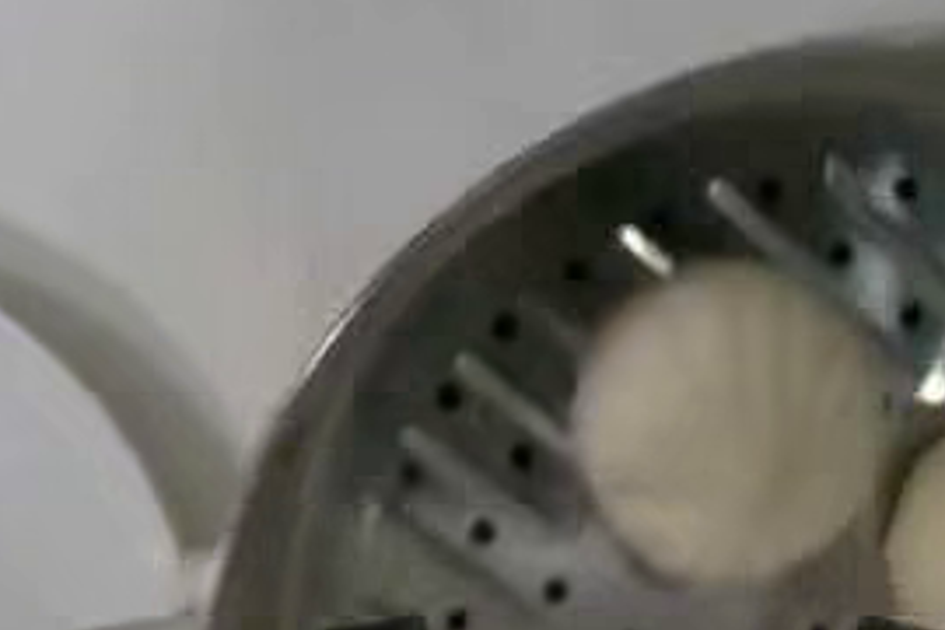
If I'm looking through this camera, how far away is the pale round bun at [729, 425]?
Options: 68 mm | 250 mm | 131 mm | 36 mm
250 mm
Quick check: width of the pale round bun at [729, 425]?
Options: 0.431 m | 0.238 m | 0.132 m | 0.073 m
0.073 m
